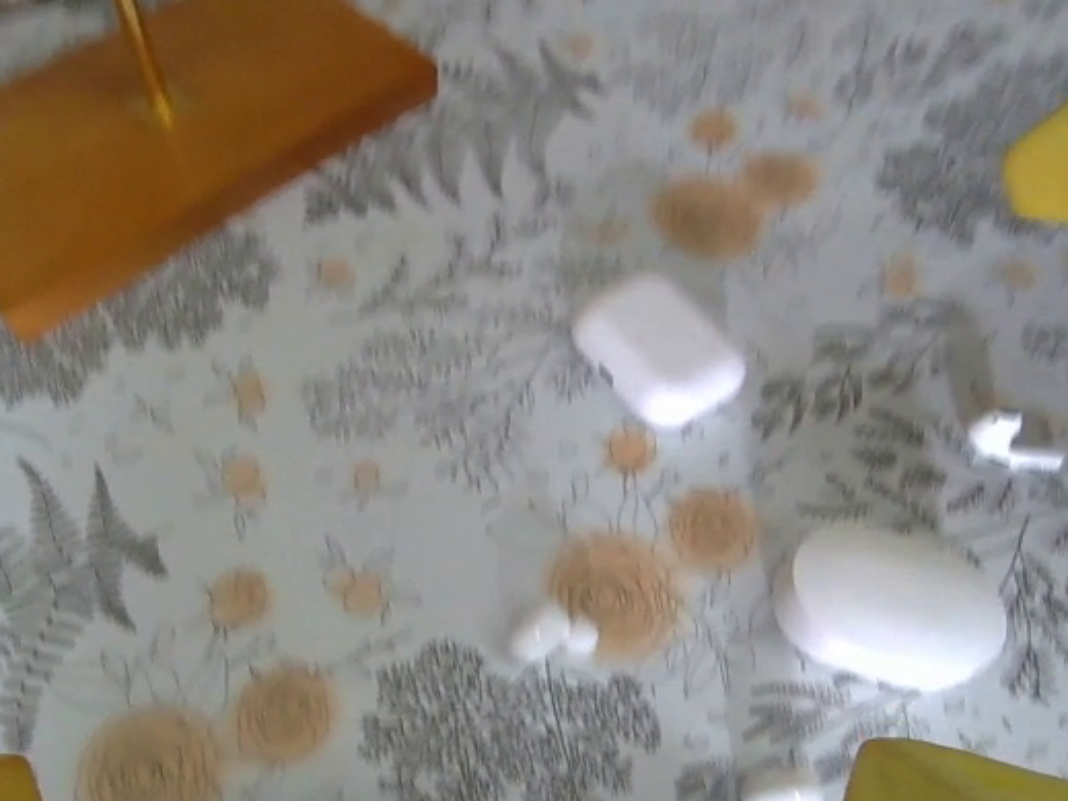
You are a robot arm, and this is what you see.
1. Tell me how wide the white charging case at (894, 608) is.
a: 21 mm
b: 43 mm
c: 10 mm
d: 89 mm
b
